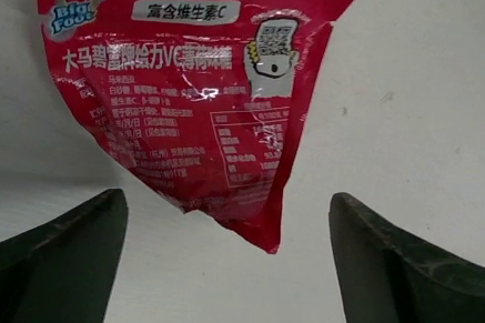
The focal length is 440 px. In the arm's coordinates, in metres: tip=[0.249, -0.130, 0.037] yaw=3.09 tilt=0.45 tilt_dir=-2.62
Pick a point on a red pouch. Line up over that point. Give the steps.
Red pouch: pixel (184, 52)
Going straight down, the gripper lands at: (225, 200)
Gap right in the image ≈ -0.007 m
Gap up in the image ≈ 0.050 m
Image right, in the arm's axes = (cos(yaw), sin(yaw)) = (cos(3.09), sin(3.09)) = (-0.999, 0.052)
Image up, in the arm's axes = (-sin(yaw), cos(yaw)) = (-0.052, -0.999)
Move = gap right × image right + gap up × image up = -0.007 × (-0.999, 0.052) + 0.050 × (-0.052, -0.999) = (0.004, -0.050) m
Goal = tip + move = (0.249, -0.130) + (0.004, -0.050) = (0.253, -0.180) m
Distance to move = √(0.004² + (-0.050)²) = 0.050 m
Lined up already (within 0.02 m)? 0.050 ≥ 0.02, so no
